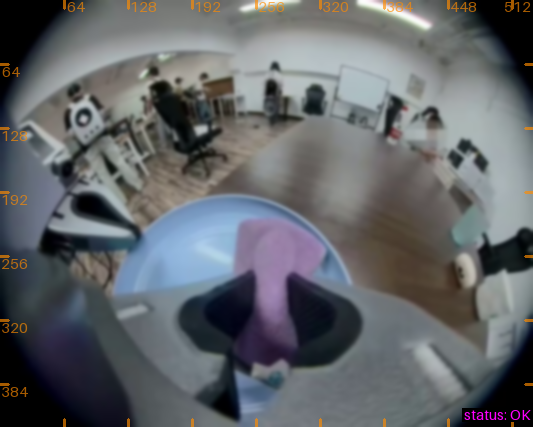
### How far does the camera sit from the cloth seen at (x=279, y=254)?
10.1cm

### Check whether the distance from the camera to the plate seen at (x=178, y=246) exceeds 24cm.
no

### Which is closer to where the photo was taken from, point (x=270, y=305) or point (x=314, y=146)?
point (x=270, y=305)

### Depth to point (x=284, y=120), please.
346.6cm

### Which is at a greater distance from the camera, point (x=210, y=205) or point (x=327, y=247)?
point (x=210, y=205)

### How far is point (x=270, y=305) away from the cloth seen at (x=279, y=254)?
4.3cm

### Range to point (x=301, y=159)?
28.9cm

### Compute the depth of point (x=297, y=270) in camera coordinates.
10.1cm

